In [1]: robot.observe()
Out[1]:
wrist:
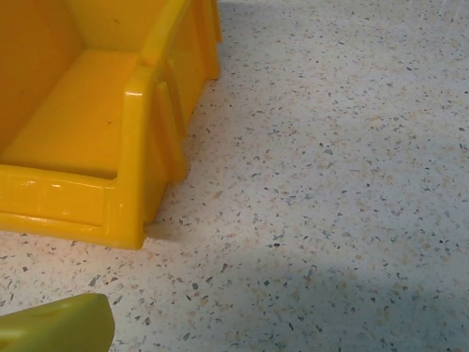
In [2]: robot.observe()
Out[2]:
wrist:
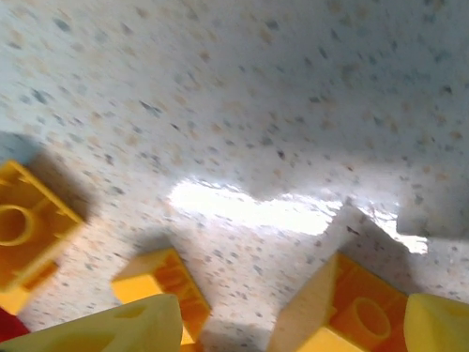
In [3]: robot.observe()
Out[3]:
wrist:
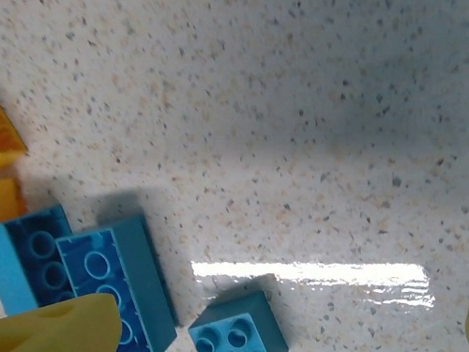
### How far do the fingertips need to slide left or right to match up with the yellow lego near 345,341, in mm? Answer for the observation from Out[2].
right by 13 millimetres

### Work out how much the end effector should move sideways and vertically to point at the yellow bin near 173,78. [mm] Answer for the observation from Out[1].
left by 52 millimetres / up by 39 millimetres

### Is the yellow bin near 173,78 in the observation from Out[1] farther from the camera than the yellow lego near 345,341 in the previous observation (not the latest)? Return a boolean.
true

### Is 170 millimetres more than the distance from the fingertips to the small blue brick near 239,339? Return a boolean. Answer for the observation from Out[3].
true

